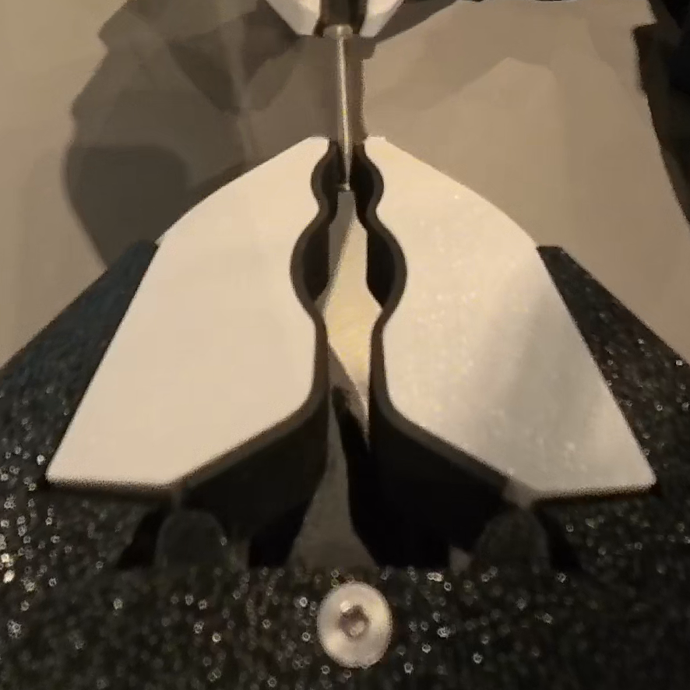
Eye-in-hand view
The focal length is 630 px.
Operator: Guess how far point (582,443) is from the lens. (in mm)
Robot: Approx. 73 mm.
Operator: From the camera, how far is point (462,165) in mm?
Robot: Approx. 212 mm.
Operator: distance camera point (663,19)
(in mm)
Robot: Approx. 258 mm.
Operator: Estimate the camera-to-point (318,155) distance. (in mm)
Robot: Approx. 112 mm.
